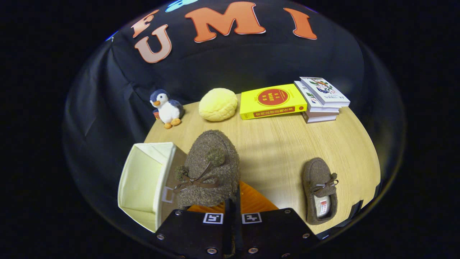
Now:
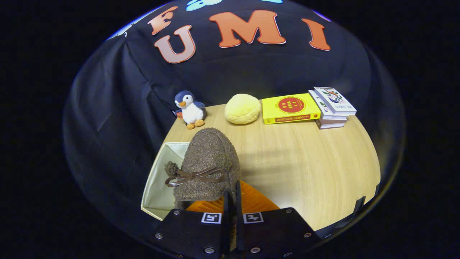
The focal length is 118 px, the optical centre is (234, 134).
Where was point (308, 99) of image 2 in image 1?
[293, 90]
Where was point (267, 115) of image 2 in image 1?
[245, 109]
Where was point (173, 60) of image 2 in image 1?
[151, 60]
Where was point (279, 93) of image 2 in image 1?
[260, 86]
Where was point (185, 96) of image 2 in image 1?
[159, 95]
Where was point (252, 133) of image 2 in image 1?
[229, 130]
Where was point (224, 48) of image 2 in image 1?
[200, 43]
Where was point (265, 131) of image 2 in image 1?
[243, 128]
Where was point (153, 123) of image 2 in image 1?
[137, 124]
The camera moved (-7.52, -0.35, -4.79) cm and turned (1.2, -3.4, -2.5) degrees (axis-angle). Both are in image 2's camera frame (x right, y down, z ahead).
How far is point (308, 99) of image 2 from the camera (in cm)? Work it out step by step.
Match in image 1: (293, 90)
Lens distortion: too large to triangulate
Depth ≈ 49.0 cm
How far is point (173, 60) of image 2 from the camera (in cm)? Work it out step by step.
Match in image 1: (151, 60)
Lens distortion: too large to triangulate
Depth ≈ 57.9 cm
